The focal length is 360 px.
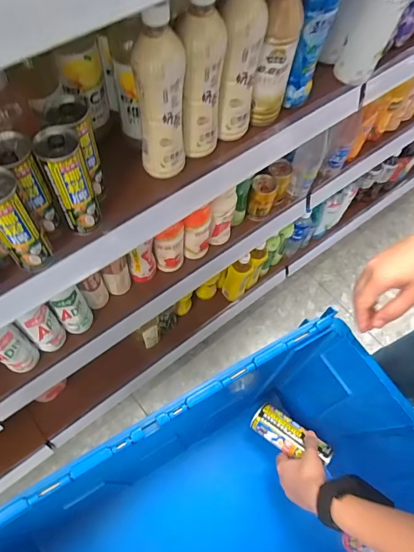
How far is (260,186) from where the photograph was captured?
2.863 feet

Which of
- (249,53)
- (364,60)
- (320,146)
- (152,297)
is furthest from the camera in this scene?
(320,146)

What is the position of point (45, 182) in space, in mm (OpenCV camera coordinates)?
(-198, -112, 450)

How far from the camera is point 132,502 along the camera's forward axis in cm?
60.5

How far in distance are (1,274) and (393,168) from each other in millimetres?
1191

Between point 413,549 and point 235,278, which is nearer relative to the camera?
point 413,549

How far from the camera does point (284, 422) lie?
1.945 ft

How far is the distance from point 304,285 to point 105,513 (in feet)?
3.336

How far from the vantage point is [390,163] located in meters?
1.217

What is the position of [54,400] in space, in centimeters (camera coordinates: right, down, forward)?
(-42.0, 34.3, 93.9)

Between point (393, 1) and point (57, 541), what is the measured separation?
0.992 metres

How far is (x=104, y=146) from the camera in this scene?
23.98 inches

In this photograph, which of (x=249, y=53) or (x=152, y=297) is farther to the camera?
(x=152, y=297)

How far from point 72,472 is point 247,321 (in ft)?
3.059

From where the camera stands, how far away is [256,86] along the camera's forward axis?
1.977 ft

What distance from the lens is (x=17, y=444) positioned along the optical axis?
848 millimetres

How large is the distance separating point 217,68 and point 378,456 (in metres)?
0.574

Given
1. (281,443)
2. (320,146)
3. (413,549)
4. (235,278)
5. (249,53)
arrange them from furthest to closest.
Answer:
(235,278) > (320,146) > (281,443) > (249,53) > (413,549)

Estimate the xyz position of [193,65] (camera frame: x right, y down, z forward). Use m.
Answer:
(-0.019, -0.256, 0.490)

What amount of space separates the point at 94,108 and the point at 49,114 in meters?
0.114

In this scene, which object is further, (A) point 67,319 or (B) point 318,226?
(B) point 318,226

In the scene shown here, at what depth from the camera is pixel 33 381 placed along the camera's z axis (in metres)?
0.703

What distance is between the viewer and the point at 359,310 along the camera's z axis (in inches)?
17.41
